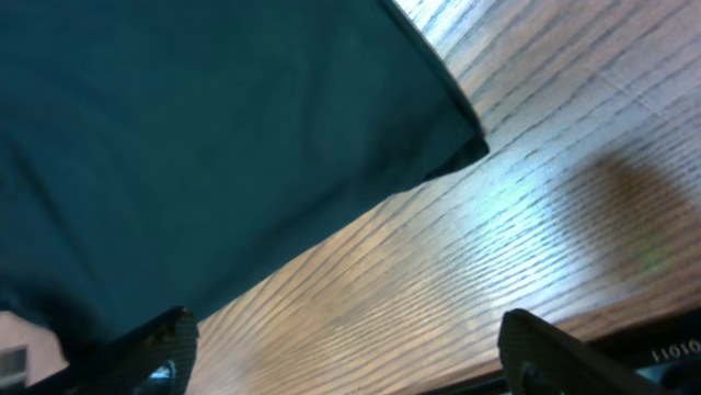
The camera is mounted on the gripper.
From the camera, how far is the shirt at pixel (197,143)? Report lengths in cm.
23 cm.

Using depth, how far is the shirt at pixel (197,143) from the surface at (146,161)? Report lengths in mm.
54 mm.

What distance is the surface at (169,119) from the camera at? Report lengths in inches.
9 in.

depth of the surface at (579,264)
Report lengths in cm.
19 cm.

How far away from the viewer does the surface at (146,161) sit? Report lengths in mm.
256 mm.

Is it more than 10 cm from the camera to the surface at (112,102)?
Yes.

